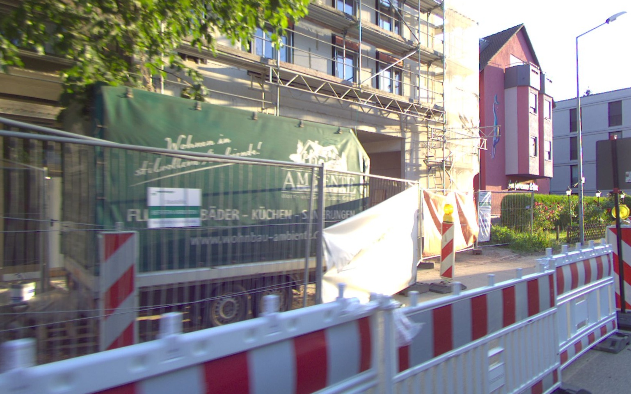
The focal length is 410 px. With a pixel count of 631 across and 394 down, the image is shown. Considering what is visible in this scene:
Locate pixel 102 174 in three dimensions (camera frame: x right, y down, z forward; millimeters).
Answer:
(-2001, -203, 3830)

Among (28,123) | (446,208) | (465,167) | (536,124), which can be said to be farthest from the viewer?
(536,124)

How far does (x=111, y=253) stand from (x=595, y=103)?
5014cm

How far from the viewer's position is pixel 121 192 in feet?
13.1

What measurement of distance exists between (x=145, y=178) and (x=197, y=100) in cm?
118

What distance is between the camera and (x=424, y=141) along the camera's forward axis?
55.1 ft

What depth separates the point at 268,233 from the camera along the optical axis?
507cm

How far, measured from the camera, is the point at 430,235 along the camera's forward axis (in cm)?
1065

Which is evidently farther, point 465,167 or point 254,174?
point 465,167

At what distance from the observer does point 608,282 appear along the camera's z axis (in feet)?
26.8

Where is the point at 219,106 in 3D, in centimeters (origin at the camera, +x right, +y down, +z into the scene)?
(-109, -99, 467)

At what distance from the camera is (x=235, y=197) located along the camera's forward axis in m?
4.73

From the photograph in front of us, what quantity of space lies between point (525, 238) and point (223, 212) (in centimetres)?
1282

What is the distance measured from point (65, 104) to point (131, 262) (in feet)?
5.26

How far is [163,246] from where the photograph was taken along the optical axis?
428 centimetres

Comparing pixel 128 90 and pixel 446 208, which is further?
pixel 446 208

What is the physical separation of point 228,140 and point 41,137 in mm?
2273

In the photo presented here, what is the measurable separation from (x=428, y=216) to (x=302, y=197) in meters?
6.35

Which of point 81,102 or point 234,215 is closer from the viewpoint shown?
point 81,102

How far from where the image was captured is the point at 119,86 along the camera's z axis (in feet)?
13.1

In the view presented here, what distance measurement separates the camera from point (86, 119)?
13.0ft

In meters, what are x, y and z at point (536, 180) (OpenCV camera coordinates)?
(16.27, -1.18, 30.04)

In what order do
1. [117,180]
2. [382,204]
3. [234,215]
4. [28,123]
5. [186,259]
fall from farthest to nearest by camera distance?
[382,204] > [234,215] > [186,259] > [117,180] > [28,123]
